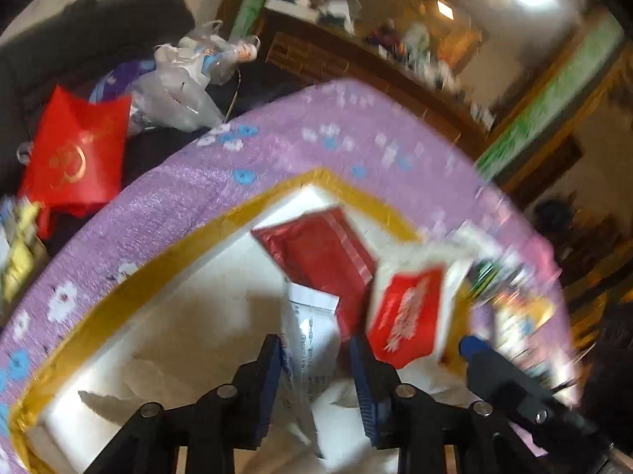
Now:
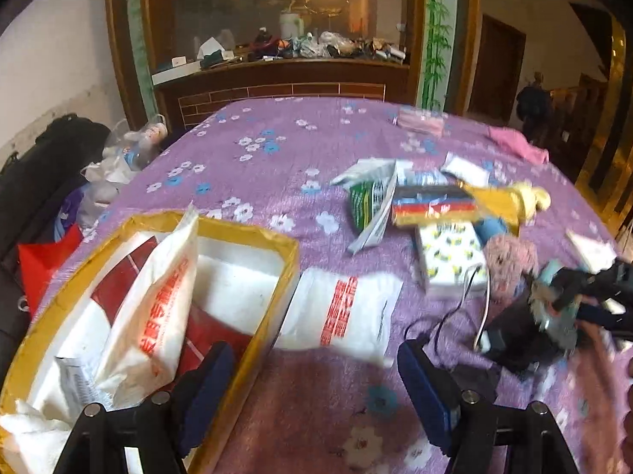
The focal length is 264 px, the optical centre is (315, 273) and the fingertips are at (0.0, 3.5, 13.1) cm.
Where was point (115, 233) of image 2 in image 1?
[295, 175]
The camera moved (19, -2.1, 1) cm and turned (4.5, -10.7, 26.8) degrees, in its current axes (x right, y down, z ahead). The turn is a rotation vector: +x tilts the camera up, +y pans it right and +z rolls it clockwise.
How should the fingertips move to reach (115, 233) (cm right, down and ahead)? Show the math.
Match in image 1: (295, 175)
Lens distortion: too large to triangulate
Estimated depth ≈ 20.0 cm
Right of the camera ≈ -19.4 cm
Down from the camera ≈ -3.9 cm
Offset = (right, down, depth) - fingertips = (-19.4, -3.9, 20.0) - (0.0, 3.5, 13.1) = (-19.4, -7.4, 6.9) cm
Is that point where the fingertips would close? no
